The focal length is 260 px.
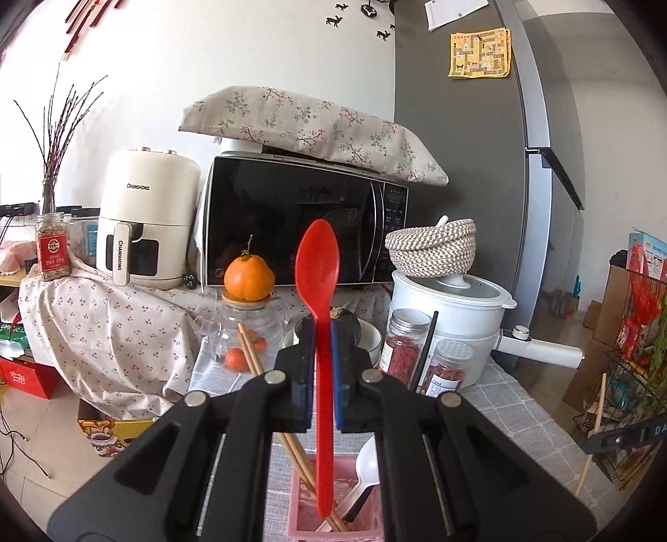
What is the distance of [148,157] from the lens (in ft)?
1.289

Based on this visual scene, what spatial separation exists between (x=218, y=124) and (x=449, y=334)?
491mm

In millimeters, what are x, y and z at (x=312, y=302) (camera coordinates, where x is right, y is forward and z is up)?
(-5, 132, -21)

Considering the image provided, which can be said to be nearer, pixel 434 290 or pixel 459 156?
pixel 434 290

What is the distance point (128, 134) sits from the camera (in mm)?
546

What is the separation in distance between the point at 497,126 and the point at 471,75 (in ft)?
0.673

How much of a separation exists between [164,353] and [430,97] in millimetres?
1052

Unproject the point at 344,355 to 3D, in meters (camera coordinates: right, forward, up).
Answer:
(0.008, 0.087, -0.033)

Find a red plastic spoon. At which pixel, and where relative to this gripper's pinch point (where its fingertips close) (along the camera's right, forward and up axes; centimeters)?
(318, 267), offset (-0.2, 0.9, 3.2)

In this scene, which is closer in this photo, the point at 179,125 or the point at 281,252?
the point at 179,125

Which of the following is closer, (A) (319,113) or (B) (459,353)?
(B) (459,353)

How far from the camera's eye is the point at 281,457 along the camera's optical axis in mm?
233

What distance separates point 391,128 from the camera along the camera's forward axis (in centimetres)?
51.8

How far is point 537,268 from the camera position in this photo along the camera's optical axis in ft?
1.397

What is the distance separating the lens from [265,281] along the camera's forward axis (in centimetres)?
38.5

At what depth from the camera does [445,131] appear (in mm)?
654

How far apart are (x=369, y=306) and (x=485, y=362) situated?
13.34 inches

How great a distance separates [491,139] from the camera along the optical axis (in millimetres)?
513
